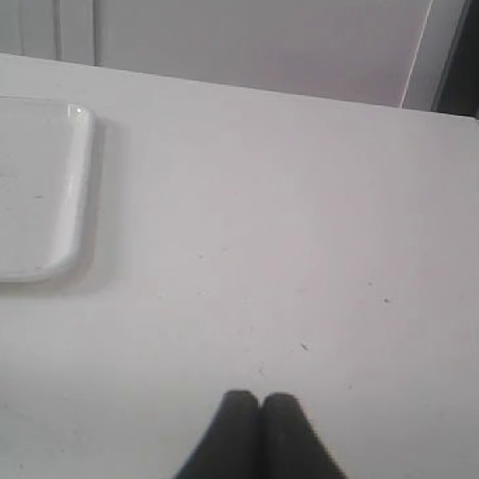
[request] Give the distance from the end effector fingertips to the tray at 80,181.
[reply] about 415 millimetres
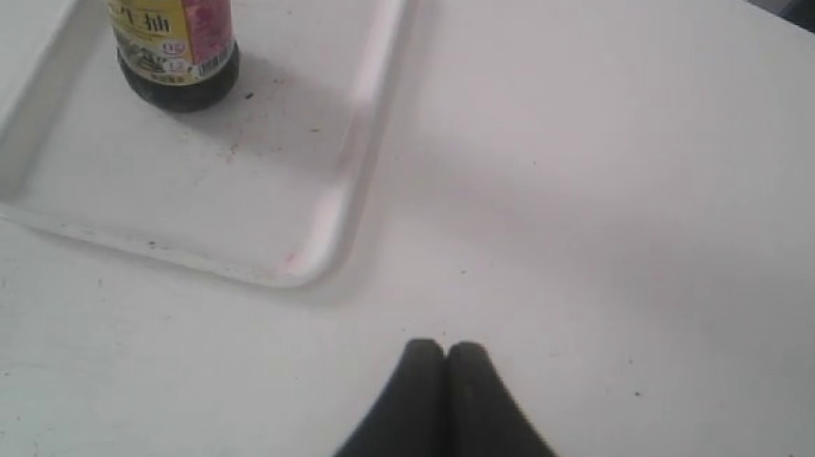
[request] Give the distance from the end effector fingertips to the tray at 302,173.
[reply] about 328 millimetres
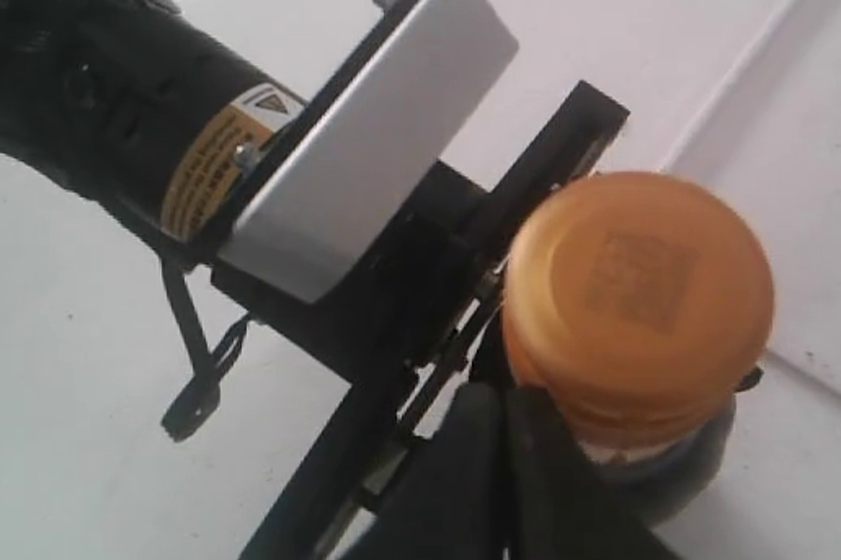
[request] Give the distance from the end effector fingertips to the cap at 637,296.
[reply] about 32 millimetres
